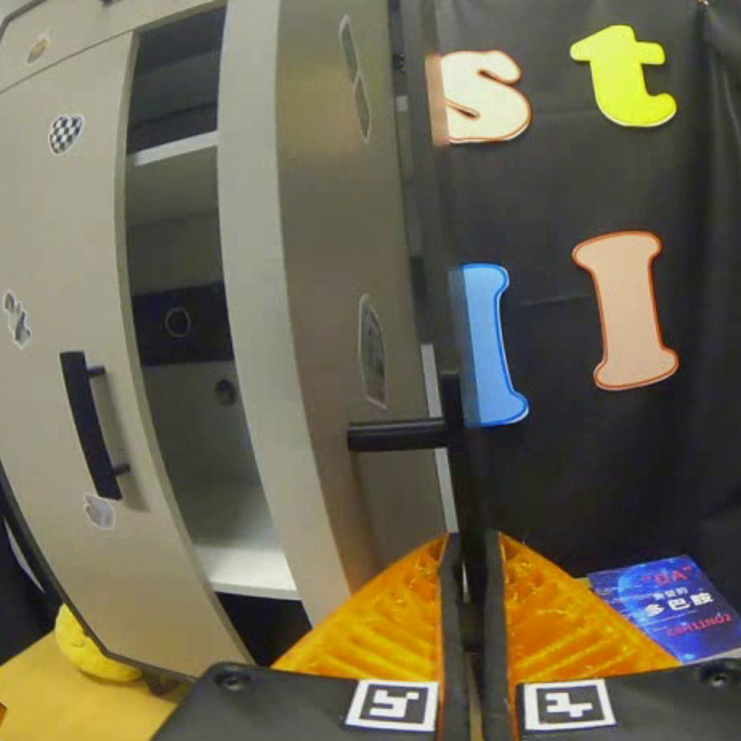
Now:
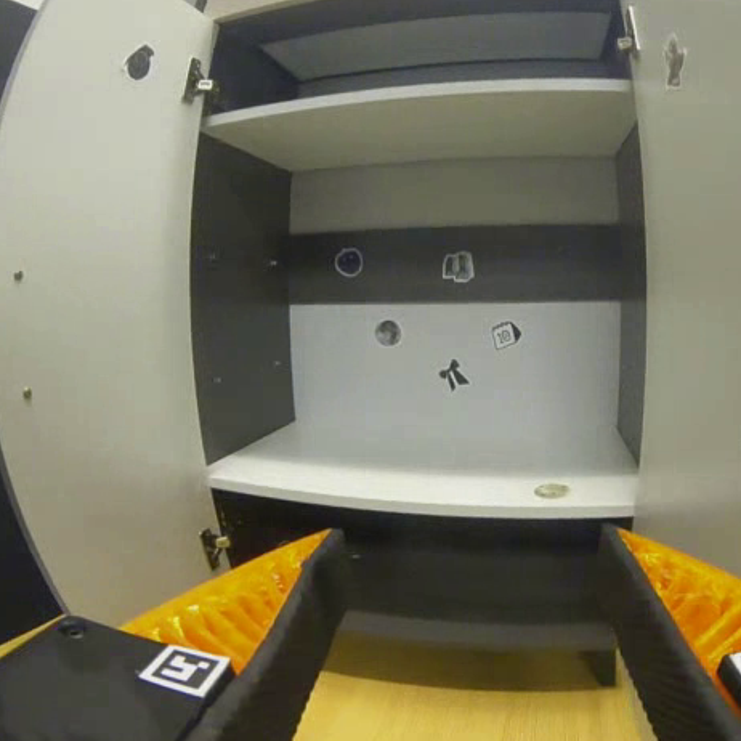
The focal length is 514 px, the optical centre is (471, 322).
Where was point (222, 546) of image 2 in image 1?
hidden
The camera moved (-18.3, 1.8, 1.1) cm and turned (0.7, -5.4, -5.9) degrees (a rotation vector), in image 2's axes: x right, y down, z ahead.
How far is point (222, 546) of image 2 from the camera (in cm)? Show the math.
In image 1: hidden, so can't triangulate
Depth by eye ≈ 48.0 cm
